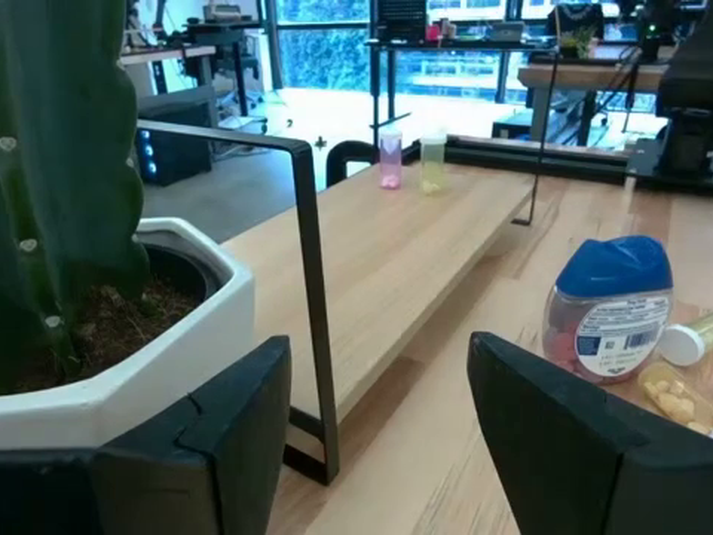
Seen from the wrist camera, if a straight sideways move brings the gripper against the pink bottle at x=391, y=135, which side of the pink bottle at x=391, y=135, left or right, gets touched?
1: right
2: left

2: left

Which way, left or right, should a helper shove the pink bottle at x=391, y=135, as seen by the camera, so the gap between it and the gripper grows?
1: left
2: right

2: right

